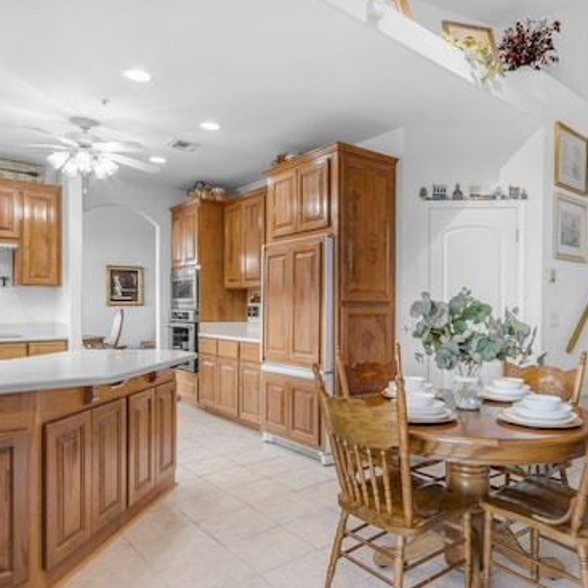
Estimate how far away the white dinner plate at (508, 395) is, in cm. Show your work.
Opposite edges: (481, 392), (529, 392)
True size: about 23.1 cm
Size in pixels = 529 - 481 = 48 px
Focal length: about 500 px
Depth = focal length * true size / size in pixels = 500 * 23.1 / 48 = 240.6 cm
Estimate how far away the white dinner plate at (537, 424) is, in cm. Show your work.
Opposite edges: (497, 417), (582, 422)
True size: about 32.9 cm
Size in pixels = sqrt((582 - 497)^2 + (422 - 417)^2) = 85 px
Depth = focal length * true size / size in pixels = 500 * 32.9 / 85 = 193.5 cm
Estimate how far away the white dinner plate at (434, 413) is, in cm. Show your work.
Opposite edges: (407, 418), (455, 413)
True size: about 19.2 cm
Size in pixels = sqrt((455 - 407)^2 + (418 - 413)^2) = 48 px
Depth = focal length * true size / size in pixels = 500 * 19.2 / 48 = 200.0 cm
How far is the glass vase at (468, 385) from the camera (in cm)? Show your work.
Opposite edges: (465, 361), (467, 410)
True size: about 22.5 cm
Size in pixels = sqrt((467 - 465)^2 + (410 - 361)^2) = 49 px
Depth = focal length * true size / size in pixels = 500 * 22.5 / 49 = 229.6 cm
